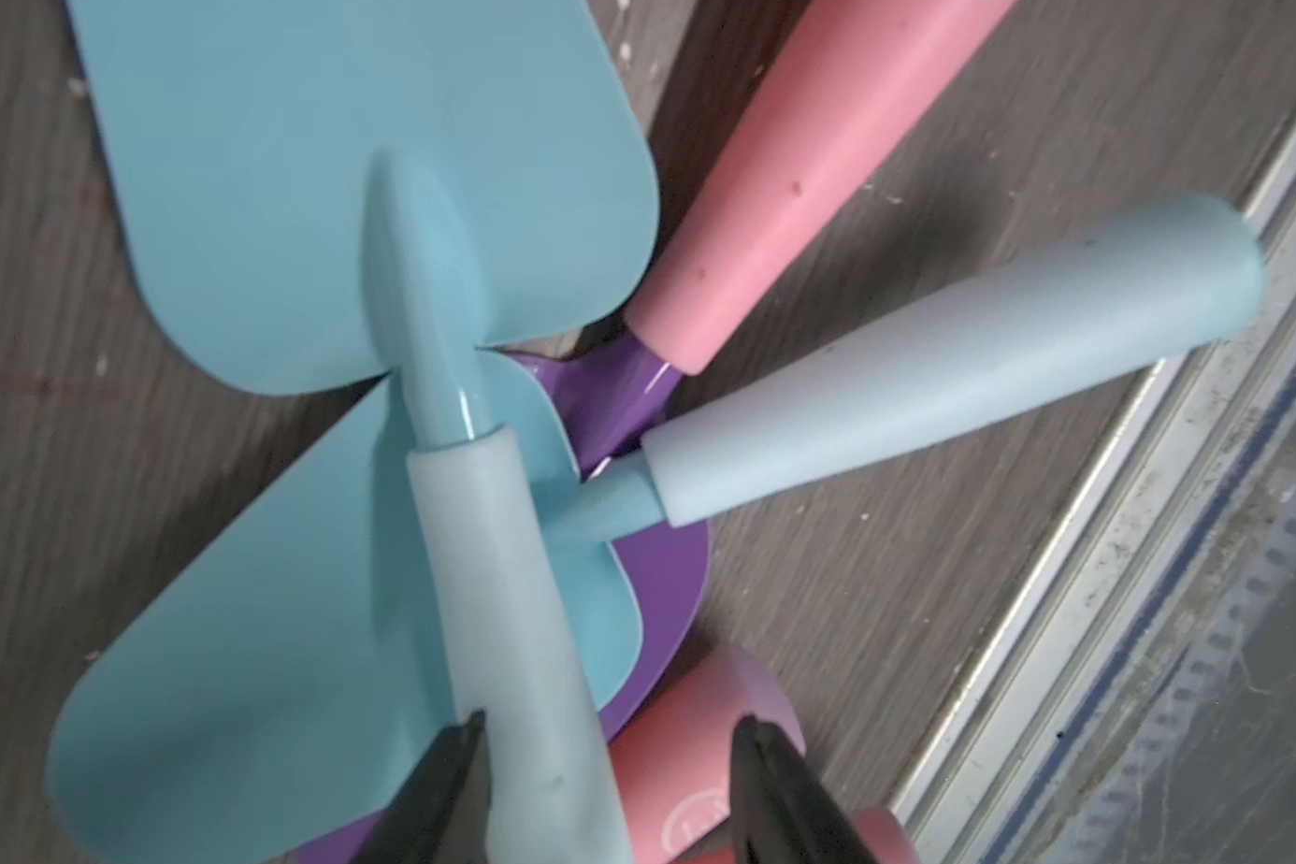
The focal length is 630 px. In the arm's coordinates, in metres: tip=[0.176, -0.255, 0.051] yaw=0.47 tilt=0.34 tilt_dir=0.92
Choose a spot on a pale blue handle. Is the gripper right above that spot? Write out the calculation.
Pale blue handle: pixel (538, 693)
Spot straight below the gripper: (598, 762)
Error right in the image ≈ -0.008 m
Error up in the image ≈ 0.014 m
Image right, in the arm's axes = (cos(yaw), sin(yaw)) = (cos(0.47), sin(0.47)) = (0.892, 0.453)
Image up, in the arm's axes = (-sin(yaw), cos(yaw)) = (-0.453, 0.892)
Move = error right × image right + error up × image up = -0.008 × (0.892, 0.453) + 0.014 × (-0.453, 0.892) = (-0.013, 0.009) m
New position = tip + move = (0.176, -0.255) + (-0.013, 0.009) = (0.163, -0.246) m
Length of the move = √((-0.013)² + 0.009²) = 0.016 m
Lined up (within 0.02 m)? 0.016 < 0.02, so yes
